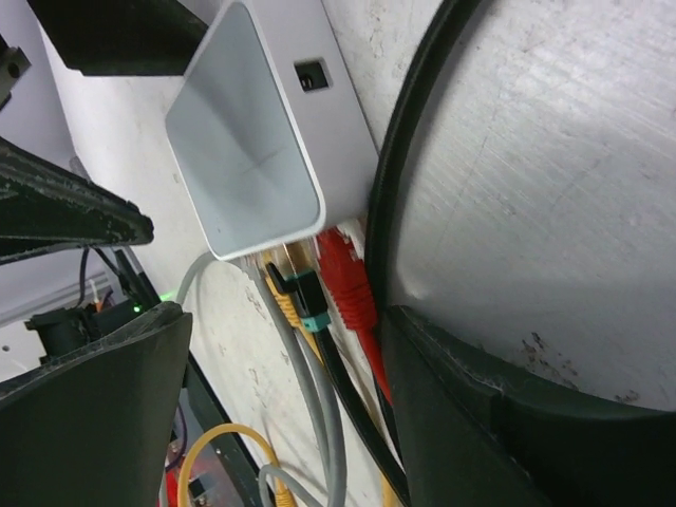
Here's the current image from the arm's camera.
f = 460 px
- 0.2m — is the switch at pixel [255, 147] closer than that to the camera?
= yes
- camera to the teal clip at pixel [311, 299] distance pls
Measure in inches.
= 6.6
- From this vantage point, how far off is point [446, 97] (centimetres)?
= 10.7
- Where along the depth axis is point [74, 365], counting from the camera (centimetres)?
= 8.3
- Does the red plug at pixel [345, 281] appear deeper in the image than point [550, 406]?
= yes
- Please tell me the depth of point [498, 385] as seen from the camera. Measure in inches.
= 3.3
